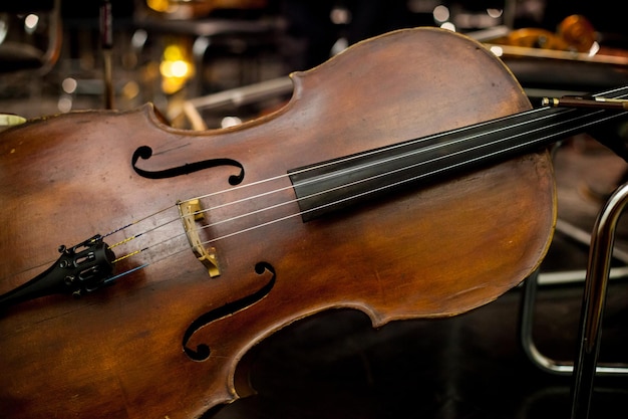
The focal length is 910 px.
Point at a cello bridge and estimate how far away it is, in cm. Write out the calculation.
Location: (194, 237)
Edges: (185, 201), (213, 276)
Span in pixels = √((213 − 185)² + (276 − 201)²) = 80 px
Actual span ≈ 8.9 cm
Distance from the camera = focal length × actual span / span in pixels = 910 × 8.9 / 80 = 101.2 cm
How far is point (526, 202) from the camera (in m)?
1.023
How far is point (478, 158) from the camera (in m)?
1.006
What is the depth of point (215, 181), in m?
1.037
